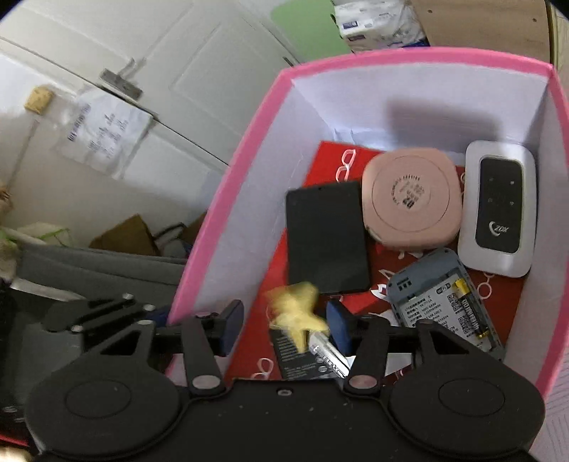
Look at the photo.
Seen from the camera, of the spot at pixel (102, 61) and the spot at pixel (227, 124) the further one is the spot at pixel (227, 124).
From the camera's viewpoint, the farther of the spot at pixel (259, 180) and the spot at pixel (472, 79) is the spot at pixel (259, 180).
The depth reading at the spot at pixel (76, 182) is 0.757 meters.
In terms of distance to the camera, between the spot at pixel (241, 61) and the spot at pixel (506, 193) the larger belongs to the spot at pixel (241, 61).
